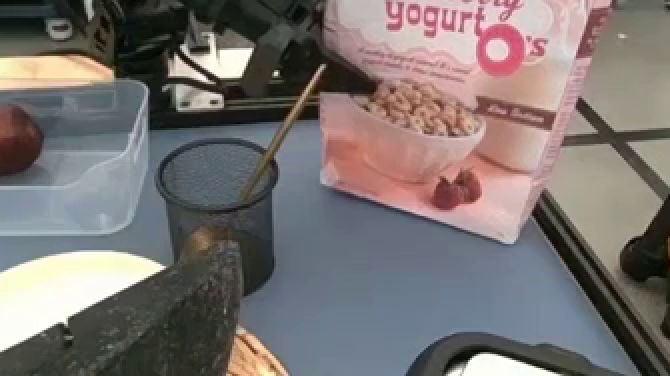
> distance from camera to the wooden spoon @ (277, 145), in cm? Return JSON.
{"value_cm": 49.3}
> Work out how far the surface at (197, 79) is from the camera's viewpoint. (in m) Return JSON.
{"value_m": 0.709}
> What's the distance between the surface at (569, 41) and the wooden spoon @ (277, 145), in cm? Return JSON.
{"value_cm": 22.9}
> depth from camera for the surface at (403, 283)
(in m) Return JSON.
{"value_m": 0.537}
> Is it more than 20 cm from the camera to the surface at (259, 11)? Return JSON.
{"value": true}
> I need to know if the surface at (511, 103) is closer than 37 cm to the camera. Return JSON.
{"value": false}
